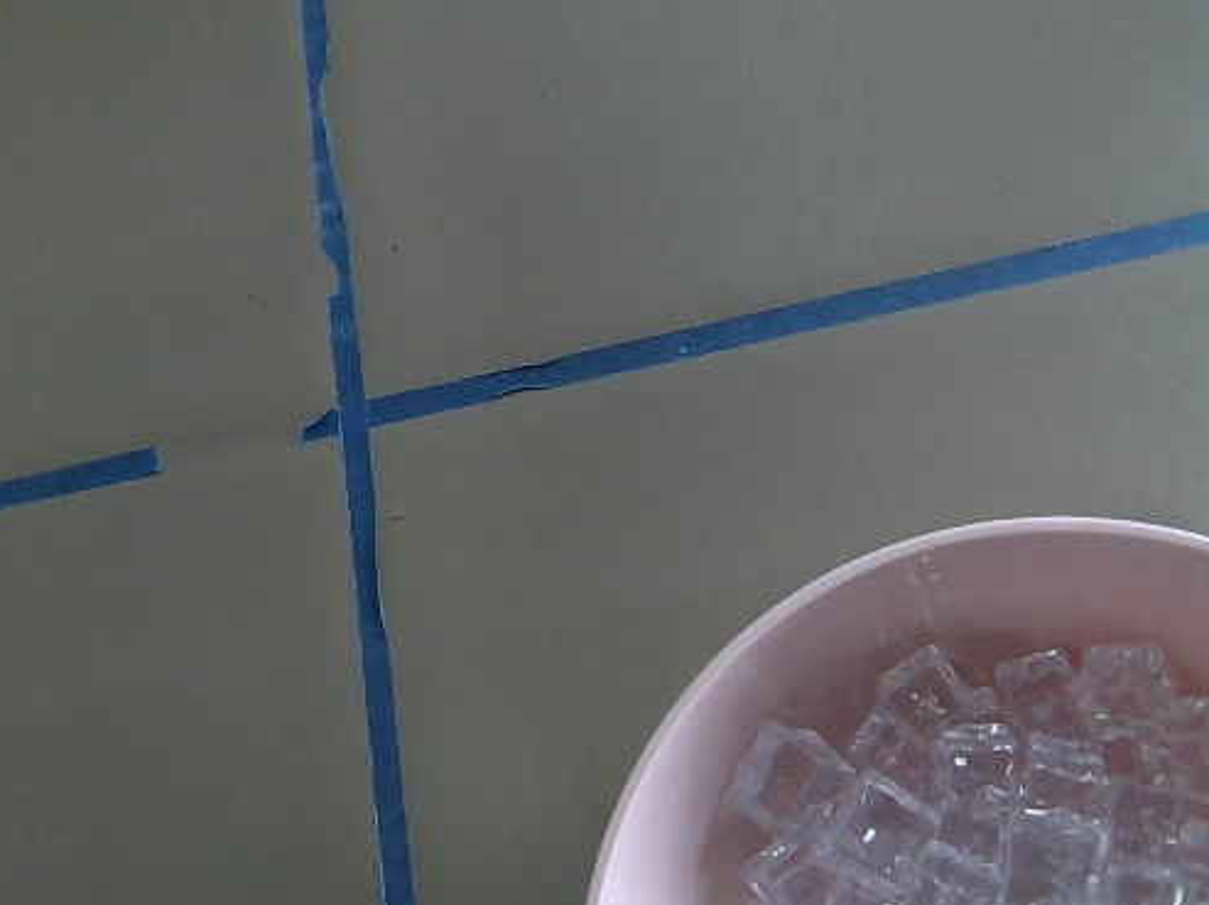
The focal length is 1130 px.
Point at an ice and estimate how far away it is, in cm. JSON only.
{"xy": [790, 778], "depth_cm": 29.5}
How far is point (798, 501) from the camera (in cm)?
35.3
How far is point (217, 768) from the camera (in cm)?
36.8
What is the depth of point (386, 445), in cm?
38.1
